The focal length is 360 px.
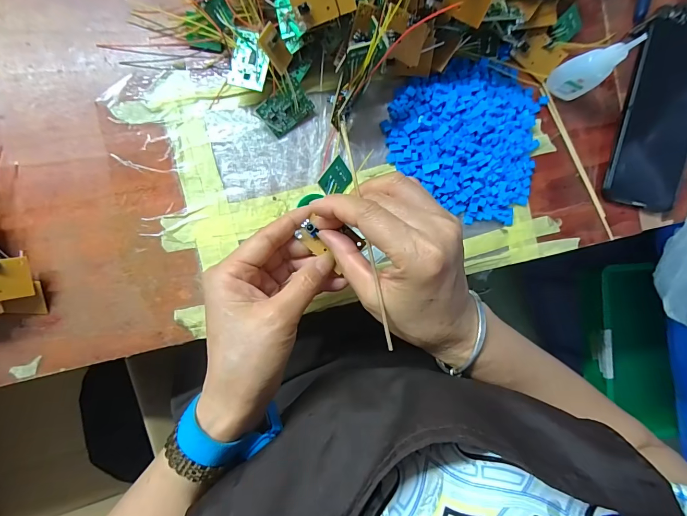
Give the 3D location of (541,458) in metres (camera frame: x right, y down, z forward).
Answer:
(0.092, 0.093, 0.167)

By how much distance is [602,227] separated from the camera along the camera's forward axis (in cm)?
36.3

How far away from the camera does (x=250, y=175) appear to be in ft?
1.03

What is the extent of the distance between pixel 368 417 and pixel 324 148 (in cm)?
22.6

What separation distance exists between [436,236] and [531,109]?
243 mm

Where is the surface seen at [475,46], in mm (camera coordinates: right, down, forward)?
(125, -199, 336)

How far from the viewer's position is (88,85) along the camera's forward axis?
11.90 inches

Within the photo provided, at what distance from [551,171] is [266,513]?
373 mm

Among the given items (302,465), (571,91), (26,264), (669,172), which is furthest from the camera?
(669,172)

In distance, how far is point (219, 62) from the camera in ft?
1.03

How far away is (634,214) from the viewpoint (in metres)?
0.37

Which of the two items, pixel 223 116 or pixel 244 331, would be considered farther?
pixel 223 116

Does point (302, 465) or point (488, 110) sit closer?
point (302, 465)

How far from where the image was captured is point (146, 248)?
305mm

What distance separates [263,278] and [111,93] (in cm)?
21.6

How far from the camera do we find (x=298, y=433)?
22.7 centimetres

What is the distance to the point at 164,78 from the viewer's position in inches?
12.19

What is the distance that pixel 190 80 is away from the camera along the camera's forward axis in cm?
31.2

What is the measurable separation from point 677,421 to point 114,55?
1.13 meters

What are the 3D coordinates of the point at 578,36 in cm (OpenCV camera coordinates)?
(24.0, -22.6, 36.6)

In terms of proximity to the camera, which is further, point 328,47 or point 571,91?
point 571,91

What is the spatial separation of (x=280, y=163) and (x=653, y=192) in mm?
407

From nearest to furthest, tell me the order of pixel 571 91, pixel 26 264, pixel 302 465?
1. pixel 302 465
2. pixel 26 264
3. pixel 571 91
